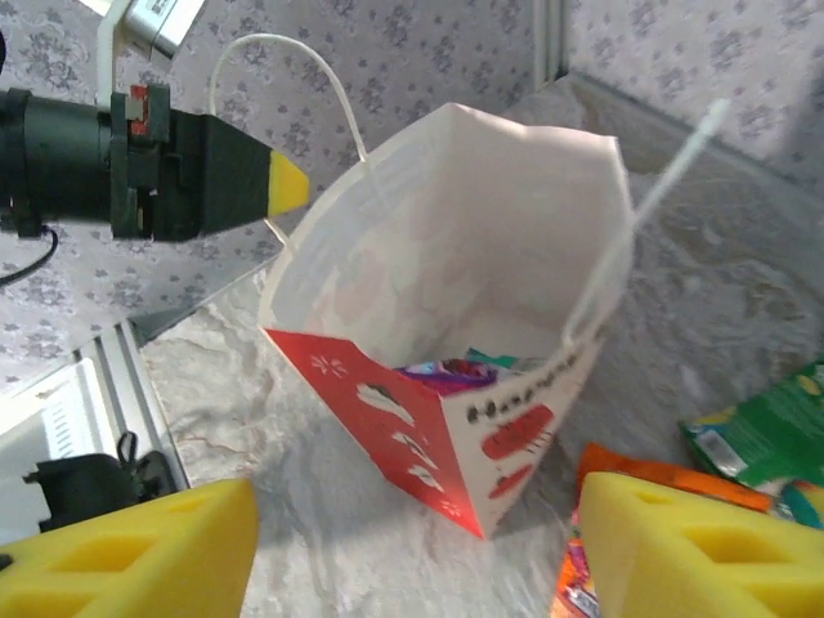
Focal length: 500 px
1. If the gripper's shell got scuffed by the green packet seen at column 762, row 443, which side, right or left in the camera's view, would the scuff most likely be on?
right
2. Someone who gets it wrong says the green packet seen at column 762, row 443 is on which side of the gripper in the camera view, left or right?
left
